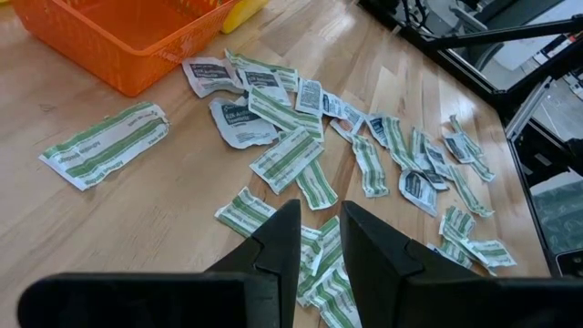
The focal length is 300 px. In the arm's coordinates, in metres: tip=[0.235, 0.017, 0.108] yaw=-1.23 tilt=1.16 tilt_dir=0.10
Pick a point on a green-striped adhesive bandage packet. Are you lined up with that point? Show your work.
Green-striped adhesive bandage packet: at (104, 147)
Spot straight below the gripper: (222, 305)
Gap right in the image ~ -0.102 m
Gap up in the image ~ 0.087 m
Image right, in the arm's axes = (cos(yaw), sin(yaw)) = (cos(-1.23), sin(-1.23)) = (0.334, -0.942)
Image up, in the arm's axes = (-sin(yaw), cos(yaw)) = (0.942, 0.334)
Move = gap right * image right + gap up * image up = -0.102 * (0.334, -0.942) + 0.087 * (0.942, 0.334) = (0.048, 0.125) m
Goal = tip + move = (0.235, 0.017) + (0.048, 0.125) = (0.283, 0.142) m
Length of the move = sqrt(0.048**2 + 0.125**2) = 0.134 m
Lined up (within 0.02 m)? 0.134 >= 0.02, so no
